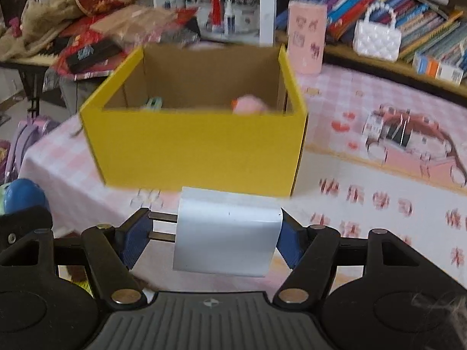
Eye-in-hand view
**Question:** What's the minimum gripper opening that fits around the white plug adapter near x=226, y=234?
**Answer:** The white plug adapter near x=226, y=234 is roughly 44 mm across.

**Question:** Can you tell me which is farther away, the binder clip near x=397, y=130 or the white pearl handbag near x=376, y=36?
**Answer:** Between the binder clip near x=397, y=130 and the white pearl handbag near x=376, y=36, the object deeper in the scene is the white pearl handbag.

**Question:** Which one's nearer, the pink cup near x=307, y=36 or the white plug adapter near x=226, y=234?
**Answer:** Measured from the camera, the closer of the pink cup near x=307, y=36 and the white plug adapter near x=226, y=234 is the white plug adapter.

